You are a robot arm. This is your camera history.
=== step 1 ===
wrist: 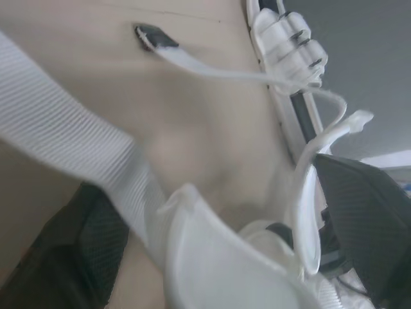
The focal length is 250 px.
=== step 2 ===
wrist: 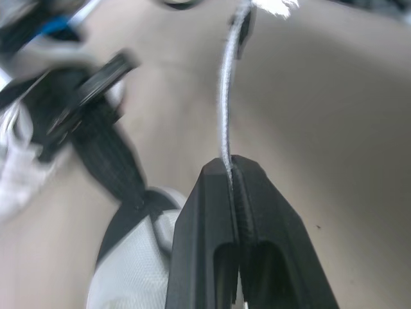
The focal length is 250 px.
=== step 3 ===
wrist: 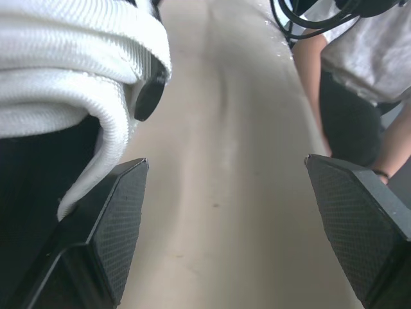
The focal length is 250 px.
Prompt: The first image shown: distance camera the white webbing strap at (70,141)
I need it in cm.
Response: Roughly 7.0 cm from the viewpoint.

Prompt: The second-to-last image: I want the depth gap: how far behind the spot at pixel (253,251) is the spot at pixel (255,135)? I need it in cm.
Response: It's 11.7 cm farther away.

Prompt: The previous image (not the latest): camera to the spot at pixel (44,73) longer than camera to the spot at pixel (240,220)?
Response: yes

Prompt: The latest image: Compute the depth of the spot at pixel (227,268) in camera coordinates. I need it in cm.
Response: I'd say 12.3 cm.

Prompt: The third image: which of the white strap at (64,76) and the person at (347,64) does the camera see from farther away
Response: Looks like the person.

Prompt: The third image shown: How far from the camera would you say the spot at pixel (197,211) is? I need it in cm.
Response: 13.4 cm from the camera.

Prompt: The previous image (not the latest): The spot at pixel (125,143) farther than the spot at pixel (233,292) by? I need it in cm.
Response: Roughly 10.5 cm farther from the camera.

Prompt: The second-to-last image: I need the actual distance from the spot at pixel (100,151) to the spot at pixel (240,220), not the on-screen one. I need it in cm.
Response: It's about 12.6 cm.

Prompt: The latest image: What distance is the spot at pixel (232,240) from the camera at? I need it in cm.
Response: Maybe 13.3 cm.

